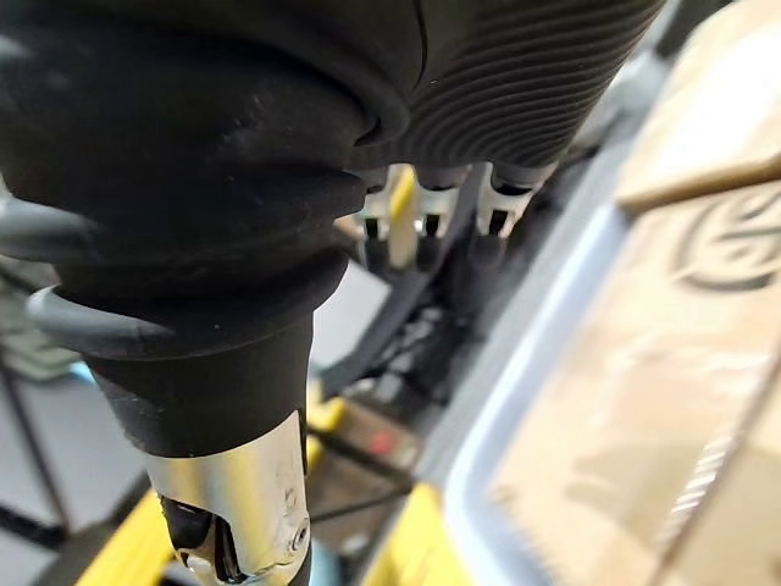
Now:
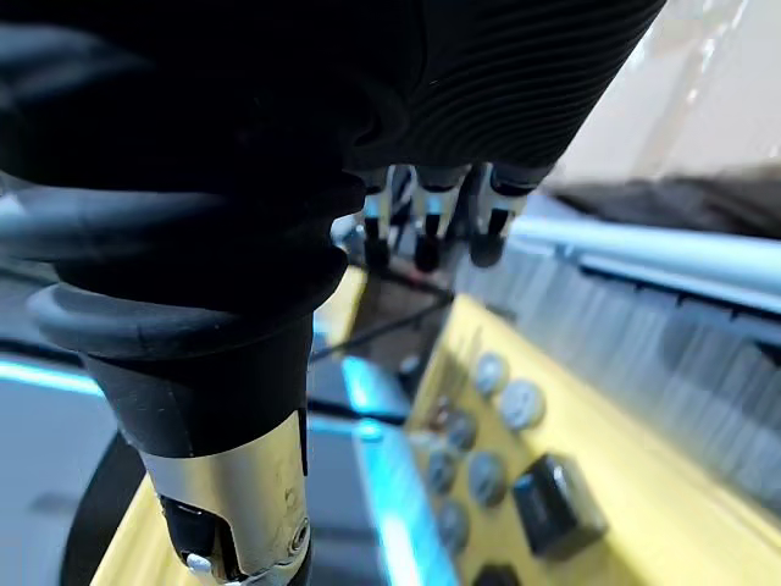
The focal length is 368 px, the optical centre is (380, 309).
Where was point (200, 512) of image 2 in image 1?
on the gripper
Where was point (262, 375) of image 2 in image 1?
on the gripper
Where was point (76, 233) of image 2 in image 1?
on the gripper
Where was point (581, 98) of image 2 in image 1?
on the gripper
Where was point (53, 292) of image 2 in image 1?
on the gripper
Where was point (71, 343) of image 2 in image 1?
on the gripper
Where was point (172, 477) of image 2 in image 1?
on the gripper
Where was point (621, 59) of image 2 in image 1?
on the gripper
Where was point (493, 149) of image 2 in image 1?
on the gripper
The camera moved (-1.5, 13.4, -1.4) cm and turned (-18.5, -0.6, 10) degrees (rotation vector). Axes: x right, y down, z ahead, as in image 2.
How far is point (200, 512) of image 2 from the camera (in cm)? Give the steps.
Same point in image 1: it moves with the camera, so can't triangulate
Depth by eye ≈ 7.3 cm
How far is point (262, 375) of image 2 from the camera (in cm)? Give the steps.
Same point in image 1: it moves with the camera, so can't triangulate
Depth by eye ≈ 6.5 cm
